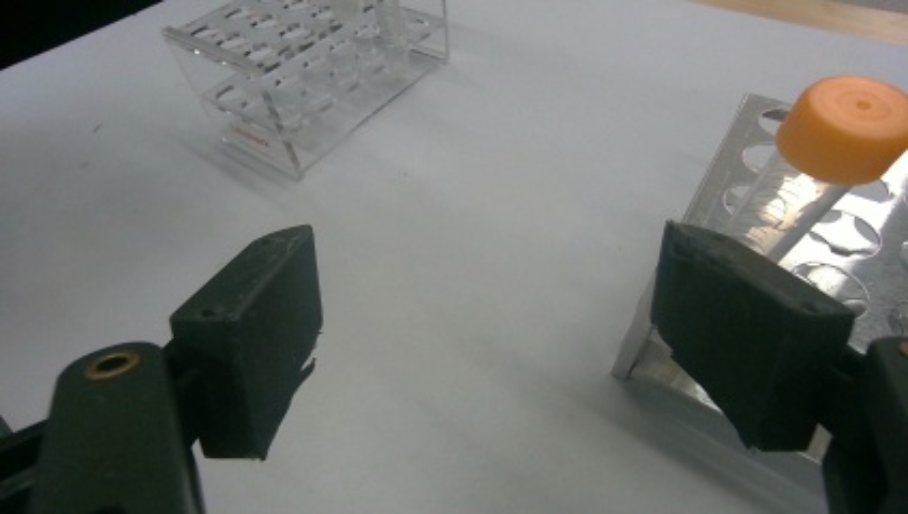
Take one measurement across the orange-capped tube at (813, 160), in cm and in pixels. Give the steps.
Real span ≈ 1.8 cm
Edge pixels: (779, 126), (844, 191)
Span in pixels = √((844 - 779)² + (191 - 126)²) = 92 px
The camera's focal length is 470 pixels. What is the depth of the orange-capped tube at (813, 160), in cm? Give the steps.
Distance from the camera = focal length × real span / span in pixels = 470 × 1.8 / 92 = 9.2 cm
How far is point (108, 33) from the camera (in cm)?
42.3
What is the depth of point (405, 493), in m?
0.170
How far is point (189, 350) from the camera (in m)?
0.068
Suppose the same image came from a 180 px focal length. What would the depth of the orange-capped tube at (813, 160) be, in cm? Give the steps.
Distance from the camera = focal length × real span / span in pixels = 180 × 1.8 / 92 = 3.5 cm
